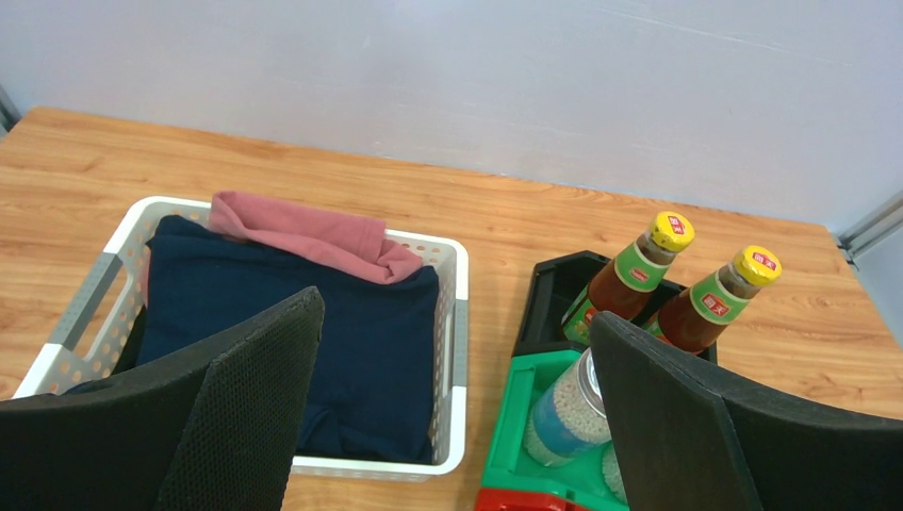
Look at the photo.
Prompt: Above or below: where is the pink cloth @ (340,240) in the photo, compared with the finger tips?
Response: Above.

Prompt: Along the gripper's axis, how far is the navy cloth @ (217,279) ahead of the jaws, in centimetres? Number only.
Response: 14.9

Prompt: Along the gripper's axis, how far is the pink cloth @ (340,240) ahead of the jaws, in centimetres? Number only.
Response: 19.6

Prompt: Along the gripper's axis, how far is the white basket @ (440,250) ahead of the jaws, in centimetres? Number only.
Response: 21.0

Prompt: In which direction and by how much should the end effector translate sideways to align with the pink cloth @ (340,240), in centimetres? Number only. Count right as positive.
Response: -11.1

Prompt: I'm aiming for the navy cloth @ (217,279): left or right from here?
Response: left

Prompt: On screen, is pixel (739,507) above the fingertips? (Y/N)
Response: N.

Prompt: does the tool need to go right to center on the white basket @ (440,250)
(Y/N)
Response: N.

